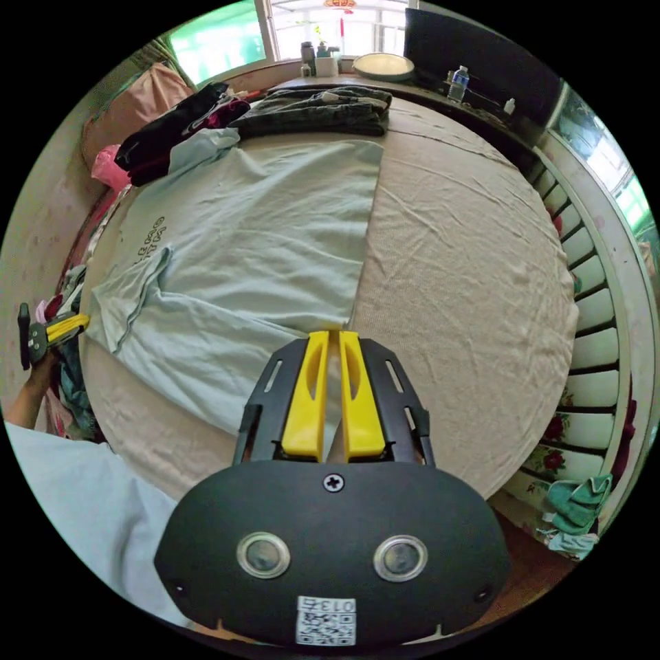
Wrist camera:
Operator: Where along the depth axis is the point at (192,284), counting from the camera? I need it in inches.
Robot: I'd say 7.7 in.
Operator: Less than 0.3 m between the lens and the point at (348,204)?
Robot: yes
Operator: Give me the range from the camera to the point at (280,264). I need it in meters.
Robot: It's about 0.196 m away.
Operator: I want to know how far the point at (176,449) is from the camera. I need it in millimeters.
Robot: Its depth is about 162 mm.
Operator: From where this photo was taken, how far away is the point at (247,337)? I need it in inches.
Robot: I'd say 7.0 in.
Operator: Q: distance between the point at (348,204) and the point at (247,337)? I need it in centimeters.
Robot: 20.1 cm
